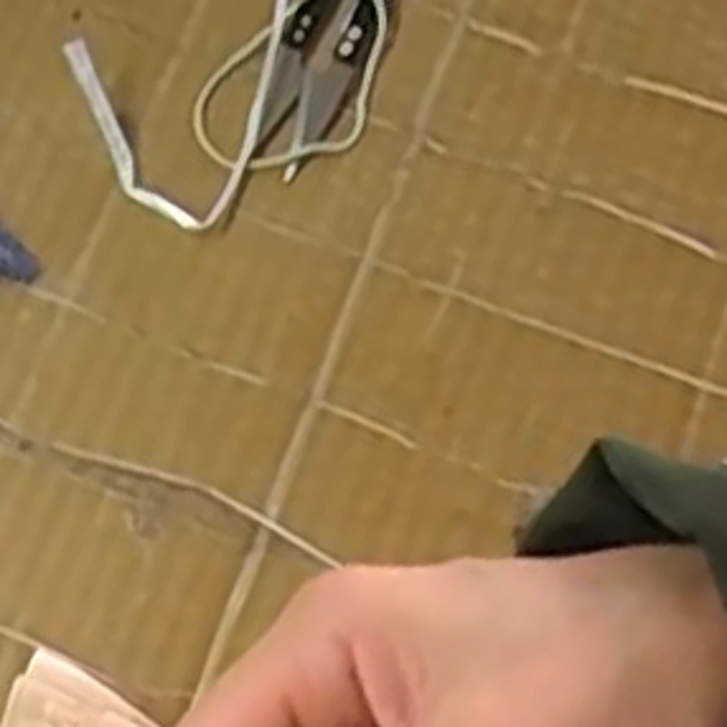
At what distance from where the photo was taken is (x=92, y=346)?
399 millimetres

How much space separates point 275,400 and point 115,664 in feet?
0.26

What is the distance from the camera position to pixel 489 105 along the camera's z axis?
433mm

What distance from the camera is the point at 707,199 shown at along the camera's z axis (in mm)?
423

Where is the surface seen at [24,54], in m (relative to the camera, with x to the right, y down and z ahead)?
(-0.096, -0.087, 0.431)

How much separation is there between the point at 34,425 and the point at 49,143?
0.08m

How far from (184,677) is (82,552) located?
40 millimetres

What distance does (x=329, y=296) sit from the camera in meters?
0.41

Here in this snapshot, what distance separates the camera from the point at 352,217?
0.42m

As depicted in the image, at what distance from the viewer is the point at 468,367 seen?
1.326 ft

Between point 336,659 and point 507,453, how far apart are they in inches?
5.46

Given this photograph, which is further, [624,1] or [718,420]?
[624,1]

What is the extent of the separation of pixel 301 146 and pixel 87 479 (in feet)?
0.36

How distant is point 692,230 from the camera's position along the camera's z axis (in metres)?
0.42

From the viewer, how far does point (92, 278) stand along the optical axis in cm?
40.8

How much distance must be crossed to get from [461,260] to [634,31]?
0.09 metres

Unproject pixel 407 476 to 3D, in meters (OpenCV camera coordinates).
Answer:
(0.011, 0.029, 0.390)

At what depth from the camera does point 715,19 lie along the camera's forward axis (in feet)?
1.47

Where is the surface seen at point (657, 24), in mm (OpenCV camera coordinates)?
(83, -96, 446)
